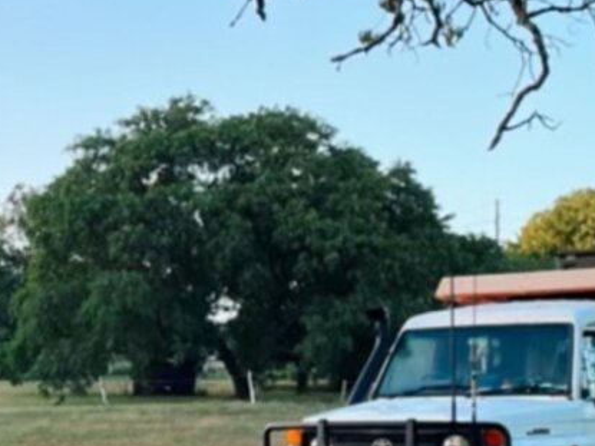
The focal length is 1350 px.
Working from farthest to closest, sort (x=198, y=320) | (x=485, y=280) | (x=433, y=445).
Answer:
(x=198, y=320), (x=485, y=280), (x=433, y=445)

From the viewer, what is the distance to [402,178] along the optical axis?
48.7 m

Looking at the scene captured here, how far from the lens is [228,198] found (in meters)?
45.3

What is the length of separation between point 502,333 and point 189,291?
34741 mm

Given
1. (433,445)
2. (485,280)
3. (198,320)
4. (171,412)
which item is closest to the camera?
(433,445)

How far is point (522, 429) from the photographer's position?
33.2 ft

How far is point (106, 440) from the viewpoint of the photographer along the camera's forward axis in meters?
28.3

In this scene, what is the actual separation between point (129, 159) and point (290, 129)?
5.86m

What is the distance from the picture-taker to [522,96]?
30.0ft

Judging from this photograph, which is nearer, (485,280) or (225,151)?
(485,280)

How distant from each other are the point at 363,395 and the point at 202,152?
119ft

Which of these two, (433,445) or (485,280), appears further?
(485,280)

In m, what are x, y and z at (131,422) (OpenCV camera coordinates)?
(-4.12, 4.94, 33.00)

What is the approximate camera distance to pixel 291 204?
4493 cm

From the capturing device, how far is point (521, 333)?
11.6 m

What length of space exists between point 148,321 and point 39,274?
506cm

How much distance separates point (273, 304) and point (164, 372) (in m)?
5.04

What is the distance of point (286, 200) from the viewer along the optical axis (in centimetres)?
4549

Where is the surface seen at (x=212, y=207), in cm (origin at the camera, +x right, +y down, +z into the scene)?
(-283, -51, 4480)

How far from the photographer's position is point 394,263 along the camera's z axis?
145 ft

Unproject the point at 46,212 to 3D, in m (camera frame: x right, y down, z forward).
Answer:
(-8.69, -0.36, 46.21)

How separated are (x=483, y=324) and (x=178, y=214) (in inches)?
1333
